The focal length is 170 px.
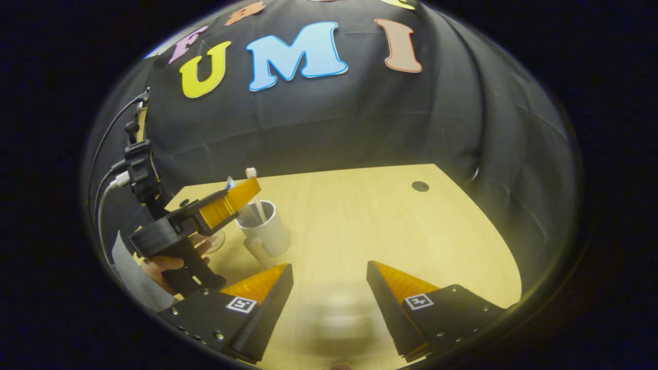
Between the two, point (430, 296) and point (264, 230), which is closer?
point (430, 296)

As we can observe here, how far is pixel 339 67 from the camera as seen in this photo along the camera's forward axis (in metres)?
0.374

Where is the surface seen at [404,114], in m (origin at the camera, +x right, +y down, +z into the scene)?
(0.250, -0.282, 0.460)

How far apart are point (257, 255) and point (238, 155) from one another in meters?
0.518

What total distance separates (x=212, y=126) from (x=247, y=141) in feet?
0.628

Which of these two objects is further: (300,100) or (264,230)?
(300,100)

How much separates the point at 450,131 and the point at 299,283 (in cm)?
70.3

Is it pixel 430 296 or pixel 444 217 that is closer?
pixel 430 296

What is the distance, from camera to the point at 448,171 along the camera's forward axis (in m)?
0.569

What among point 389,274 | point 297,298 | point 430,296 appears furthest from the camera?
point 297,298

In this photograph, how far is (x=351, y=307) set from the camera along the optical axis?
194mm

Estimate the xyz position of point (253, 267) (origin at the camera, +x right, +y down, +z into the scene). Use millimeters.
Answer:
(-152, 177, 268)

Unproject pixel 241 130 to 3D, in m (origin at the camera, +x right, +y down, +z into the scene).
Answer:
(-0.334, -0.251, 0.522)

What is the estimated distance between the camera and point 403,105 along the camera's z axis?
0.438 meters

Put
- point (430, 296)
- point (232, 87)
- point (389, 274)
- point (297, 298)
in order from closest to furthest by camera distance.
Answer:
point (430, 296)
point (389, 274)
point (297, 298)
point (232, 87)

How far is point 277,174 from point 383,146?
1.362 feet

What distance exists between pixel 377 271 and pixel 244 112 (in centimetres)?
63.9

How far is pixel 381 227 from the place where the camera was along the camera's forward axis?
1.110ft

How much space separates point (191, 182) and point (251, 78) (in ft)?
2.167

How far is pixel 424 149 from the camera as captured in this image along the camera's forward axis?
52.9 cm

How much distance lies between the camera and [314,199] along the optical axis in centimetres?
45.2

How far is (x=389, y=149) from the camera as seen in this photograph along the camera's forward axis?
0.543m

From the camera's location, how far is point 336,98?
44.4cm
